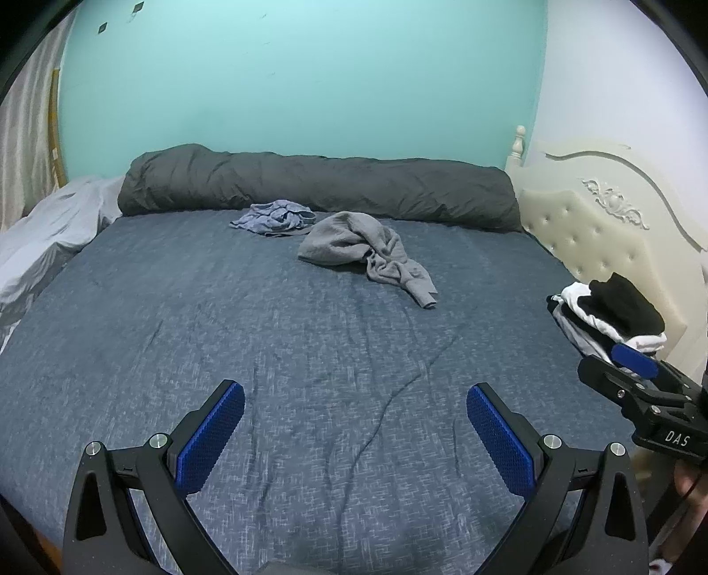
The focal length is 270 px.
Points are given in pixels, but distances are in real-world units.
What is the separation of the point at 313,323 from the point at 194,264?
1.307 ft

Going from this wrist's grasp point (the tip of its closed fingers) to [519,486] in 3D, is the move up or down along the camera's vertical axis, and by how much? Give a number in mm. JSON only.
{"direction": "down", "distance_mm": 23}

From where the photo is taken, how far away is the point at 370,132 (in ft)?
3.648

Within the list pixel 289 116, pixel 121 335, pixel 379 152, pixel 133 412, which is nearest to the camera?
pixel 133 412

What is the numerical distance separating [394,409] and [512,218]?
1103mm

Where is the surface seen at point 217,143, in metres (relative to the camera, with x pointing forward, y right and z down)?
(1.020, -0.648, -0.743)

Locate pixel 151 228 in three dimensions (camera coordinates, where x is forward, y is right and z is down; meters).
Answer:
(0.770, -0.742, -0.264)

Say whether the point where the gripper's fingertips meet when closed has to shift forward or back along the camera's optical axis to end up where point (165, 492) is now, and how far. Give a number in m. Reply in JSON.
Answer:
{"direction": "back", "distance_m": 0.088}

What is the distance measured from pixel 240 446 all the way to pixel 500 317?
675 millimetres

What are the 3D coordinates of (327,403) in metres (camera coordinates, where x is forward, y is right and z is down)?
(0.420, -0.045, 0.166)

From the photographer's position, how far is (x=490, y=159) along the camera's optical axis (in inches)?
48.57

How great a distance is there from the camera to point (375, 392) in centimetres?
45.2

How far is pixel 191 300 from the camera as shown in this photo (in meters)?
0.539

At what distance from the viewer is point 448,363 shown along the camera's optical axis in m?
0.523

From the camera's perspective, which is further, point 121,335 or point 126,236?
point 126,236

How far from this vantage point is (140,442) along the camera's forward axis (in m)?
0.275

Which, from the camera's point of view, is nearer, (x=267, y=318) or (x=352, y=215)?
(x=267, y=318)

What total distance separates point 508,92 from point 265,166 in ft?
4.342

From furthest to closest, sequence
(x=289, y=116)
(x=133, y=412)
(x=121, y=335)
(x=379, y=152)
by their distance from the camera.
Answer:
(x=379, y=152), (x=289, y=116), (x=121, y=335), (x=133, y=412)

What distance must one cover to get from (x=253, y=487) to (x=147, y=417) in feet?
0.679

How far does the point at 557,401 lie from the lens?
0.449 metres

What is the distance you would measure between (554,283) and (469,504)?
89.9 centimetres

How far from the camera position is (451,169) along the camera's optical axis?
1.079 meters

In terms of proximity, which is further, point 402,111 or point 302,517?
point 402,111

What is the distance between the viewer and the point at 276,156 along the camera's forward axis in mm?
1002

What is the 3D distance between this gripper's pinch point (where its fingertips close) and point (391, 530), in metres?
0.298

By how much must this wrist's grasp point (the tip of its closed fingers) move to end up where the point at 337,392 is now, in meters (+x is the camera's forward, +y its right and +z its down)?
(0.308, -0.029, 0.119)
